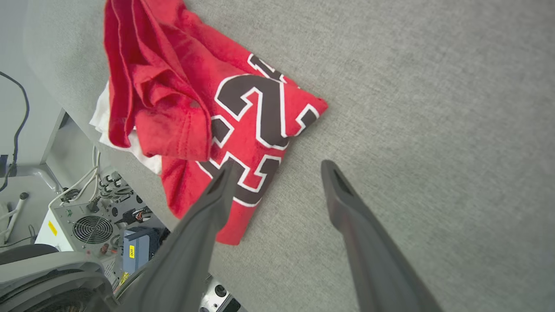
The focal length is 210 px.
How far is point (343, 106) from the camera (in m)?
0.150
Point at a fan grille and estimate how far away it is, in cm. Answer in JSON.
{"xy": [93, 230], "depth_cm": 72.6}
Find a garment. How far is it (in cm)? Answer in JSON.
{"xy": [217, 111], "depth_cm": 14.9}
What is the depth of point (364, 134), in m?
0.145
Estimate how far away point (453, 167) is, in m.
0.128
